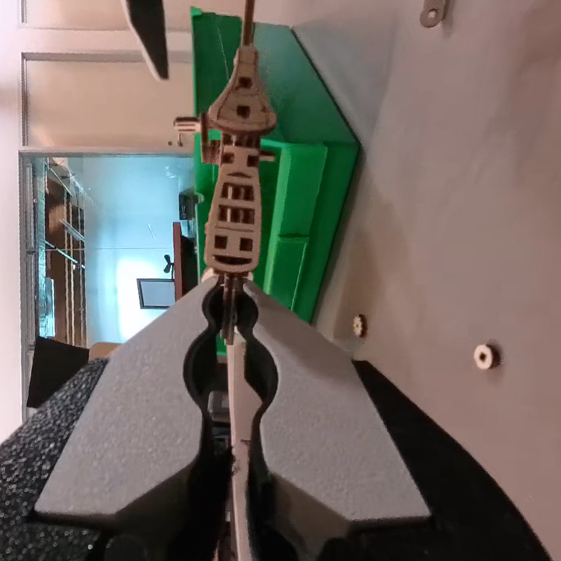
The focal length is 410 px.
**Question:** Which is further off, the spot at pixel (264, 413) or the wooden model near (233, 199)?
**Answer:** wooden model near (233, 199)

**Question:** Which of the spot at pixel (304, 133) or the spot at pixel (223, 12) is the shorter distance from the camera?
**Answer:** spot at pixel (304, 133)

**Question:** Is it the spot at pixel (143, 178) or the spot at pixel (395, 460) that's closer to the camera?
**Answer:** spot at pixel (395, 460)

